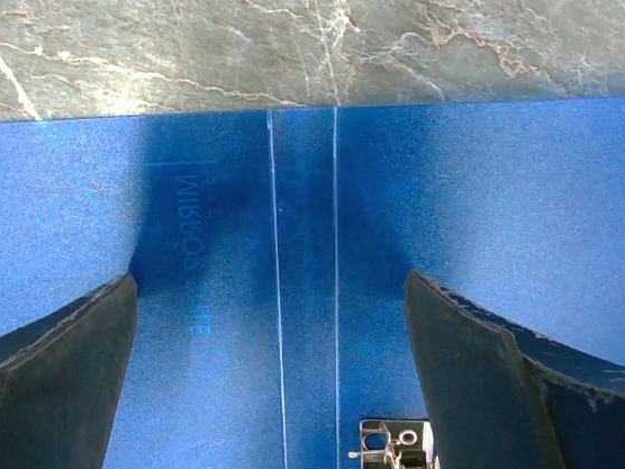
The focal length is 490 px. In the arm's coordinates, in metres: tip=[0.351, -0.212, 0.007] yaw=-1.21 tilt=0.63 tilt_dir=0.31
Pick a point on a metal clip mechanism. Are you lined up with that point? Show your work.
Metal clip mechanism: pixel (399, 458)
Spot straight below the gripper: (270, 287)
Error right in the image ≈ 0.043 m
Error up in the image ≈ -0.061 m
Image right, in the arm's axes = (cos(yaw), sin(yaw)) = (cos(-1.21), sin(-1.21)) = (0.353, -0.936)
Image up, in the arm's axes = (-sin(yaw), cos(yaw)) = (0.936, 0.353)
Move = error right × image right + error up × image up = 0.043 × (0.353, -0.936) + (-0.061) × (0.936, 0.353) = (-0.042, -0.062) m
Goal = tip + move = (0.351, -0.212) + (-0.042, -0.062) = (0.309, -0.274) m
Length of the move = √((-0.042)² + (-0.062)²) = 0.075 m
Lined up (within 0.02 m)? 0.075 ≥ 0.02, so no
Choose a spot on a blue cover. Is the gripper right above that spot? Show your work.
Blue cover: pixel (561, 205)
Spot straight below the gripper: (270, 287)
Error right in the image ≈ 0.086 m
Error up in the image ≈ 0.025 m
Image right, in the arm's axes = (cos(yaw), sin(yaw)) = (cos(-1.21), sin(-1.21)) = (0.353, -0.936)
Image up, in the arm's axes = (-sin(yaw), cos(yaw)) = (0.936, 0.353)
Move = error right × image right + error up × image up = 0.086 × (0.353, -0.936) + 0.025 × (0.936, 0.353) = (0.054, -0.072) m
Goal = tip + move = (0.351, -0.212) + (0.054, -0.072) = (0.405, -0.284) m
Length of the move = √(0.054² + (-0.072)²) = 0.090 m
Lined up (within 0.02 m)? 0.090 ≥ 0.02, so no
